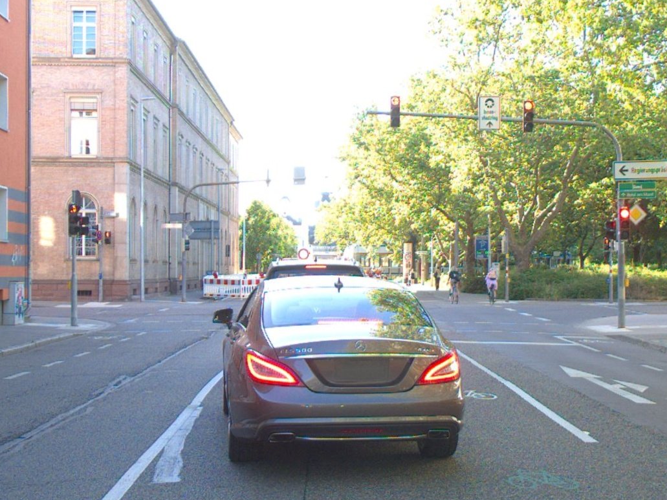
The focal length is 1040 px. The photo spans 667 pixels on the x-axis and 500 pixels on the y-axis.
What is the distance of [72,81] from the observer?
4631 cm

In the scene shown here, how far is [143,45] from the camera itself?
50.1 metres

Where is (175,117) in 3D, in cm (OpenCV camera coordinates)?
(-882, -706, 5869)

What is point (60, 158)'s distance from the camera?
46.2 metres

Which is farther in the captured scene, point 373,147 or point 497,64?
point 373,147

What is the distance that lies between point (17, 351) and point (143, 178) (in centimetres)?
2680

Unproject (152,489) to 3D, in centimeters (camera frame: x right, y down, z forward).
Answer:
(-129, 163, 745)

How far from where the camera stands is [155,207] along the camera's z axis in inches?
2116

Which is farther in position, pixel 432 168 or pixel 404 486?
pixel 432 168

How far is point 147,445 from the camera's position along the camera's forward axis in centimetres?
936

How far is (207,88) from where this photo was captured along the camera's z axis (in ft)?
238

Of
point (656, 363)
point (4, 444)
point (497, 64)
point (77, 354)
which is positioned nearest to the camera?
point (4, 444)

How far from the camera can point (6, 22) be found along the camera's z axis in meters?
27.3

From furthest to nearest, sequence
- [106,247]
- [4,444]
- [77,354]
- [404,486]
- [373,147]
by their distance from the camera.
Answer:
[373,147] → [106,247] → [77,354] → [4,444] → [404,486]

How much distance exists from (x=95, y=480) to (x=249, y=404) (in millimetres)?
1273

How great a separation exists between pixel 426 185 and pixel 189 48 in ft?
60.2

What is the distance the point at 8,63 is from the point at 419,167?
4216cm

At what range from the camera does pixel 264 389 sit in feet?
24.6

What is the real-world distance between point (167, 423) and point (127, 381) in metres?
4.40

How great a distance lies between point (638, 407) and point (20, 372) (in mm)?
9349

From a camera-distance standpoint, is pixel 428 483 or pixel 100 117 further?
pixel 100 117

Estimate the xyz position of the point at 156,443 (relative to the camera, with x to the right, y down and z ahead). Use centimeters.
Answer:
(-158, 164, 931)

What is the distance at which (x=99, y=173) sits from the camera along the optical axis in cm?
4624
